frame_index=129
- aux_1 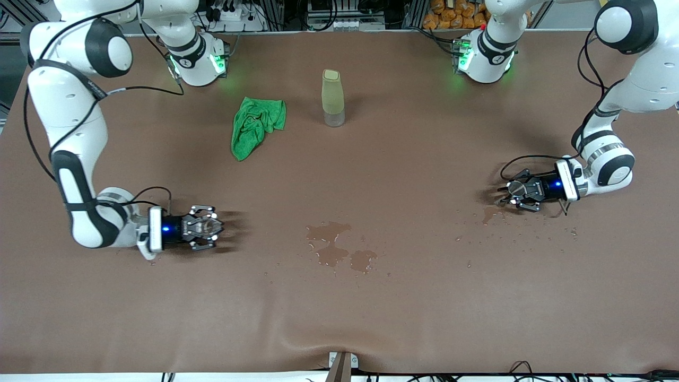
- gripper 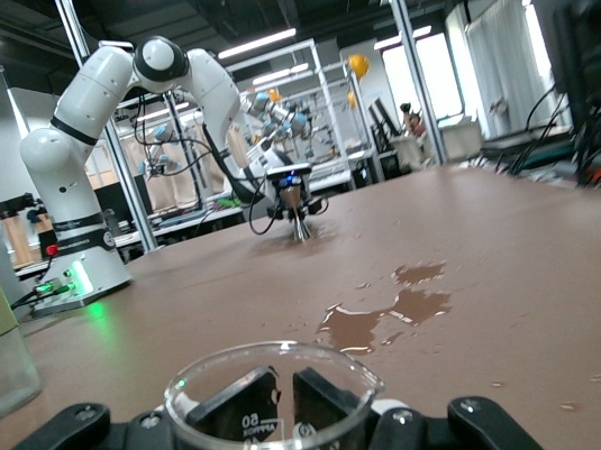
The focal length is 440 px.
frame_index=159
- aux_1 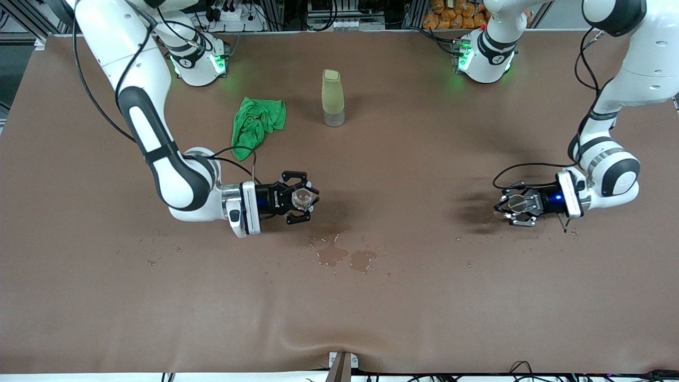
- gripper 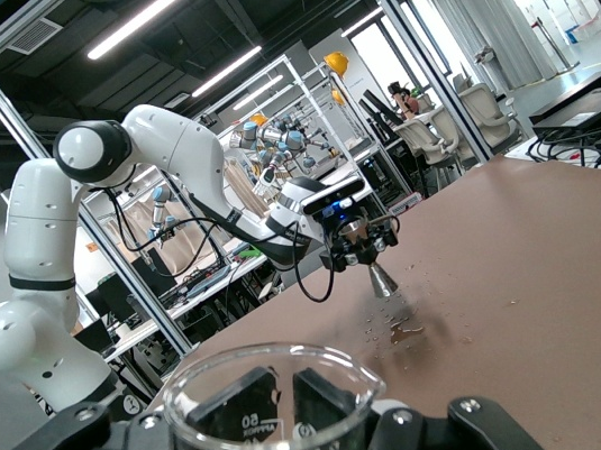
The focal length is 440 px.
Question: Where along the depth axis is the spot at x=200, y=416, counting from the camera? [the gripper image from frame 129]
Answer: 11.5 cm.

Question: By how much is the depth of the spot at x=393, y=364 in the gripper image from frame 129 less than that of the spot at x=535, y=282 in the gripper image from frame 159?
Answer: 24.1 cm.

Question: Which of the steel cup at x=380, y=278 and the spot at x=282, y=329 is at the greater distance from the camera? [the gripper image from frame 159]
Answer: The spot at x=282, y=329.

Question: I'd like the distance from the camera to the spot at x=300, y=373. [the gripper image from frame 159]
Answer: 14.0 cm.

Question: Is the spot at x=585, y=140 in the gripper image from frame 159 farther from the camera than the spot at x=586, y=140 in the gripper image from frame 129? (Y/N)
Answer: Y.

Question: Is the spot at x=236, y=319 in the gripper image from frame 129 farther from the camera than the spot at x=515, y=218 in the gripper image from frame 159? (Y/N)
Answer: N.

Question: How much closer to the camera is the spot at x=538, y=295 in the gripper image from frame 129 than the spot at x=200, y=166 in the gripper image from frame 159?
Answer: 41.3 cm.

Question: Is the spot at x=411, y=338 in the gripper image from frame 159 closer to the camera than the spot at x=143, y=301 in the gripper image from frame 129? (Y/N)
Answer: Y.

